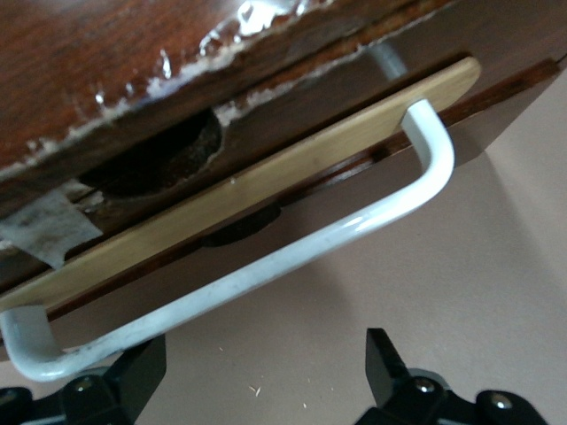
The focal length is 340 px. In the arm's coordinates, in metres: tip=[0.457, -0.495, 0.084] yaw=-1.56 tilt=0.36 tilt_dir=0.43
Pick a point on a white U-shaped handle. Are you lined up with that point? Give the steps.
White U-shaped handle: at (34, 351)
Where the gripper would land: (292, 329)
Gap right in the picture ≈ -0.070 m
Gap up in the picture ≈ 0.005 m, after correcting for the viewing angle (in raw pixels, the point is below the landing spot)
Picture right, in the arm's axes = (cos(yaw), sin(yaw)) = (cos(-1.56), sin(-1.56)) = (0.011, -1.000)
Picture up, in the arm's axes = (-sin(yaw), cos(yaw)) = (1.000, 0.011)
Move = gap right * picture right + gap up * picture up = -0.070 * (0.011, -1.000) + 0.005 * (1.000, 0.011) = (0.004, 0.070) m
Target = tip + move = (0.457, -0.495) + (0.004, 0.070) = (0.461, -0.425) m
Length of the move = sqrt(0.004^2 + 0.070^2) = 0.070 m
Lined up (within 0.02 m)? 0.070 >= 0.02, so no
